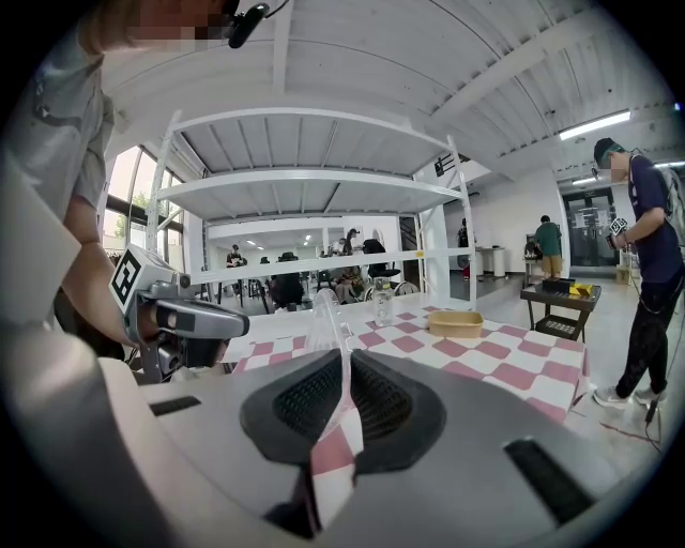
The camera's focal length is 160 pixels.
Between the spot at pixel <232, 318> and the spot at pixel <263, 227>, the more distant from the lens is the spot at pixel <263, 227>.
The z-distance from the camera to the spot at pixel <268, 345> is 479 mm.
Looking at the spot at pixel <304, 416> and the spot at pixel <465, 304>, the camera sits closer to the spot at pixel <304, 416>.
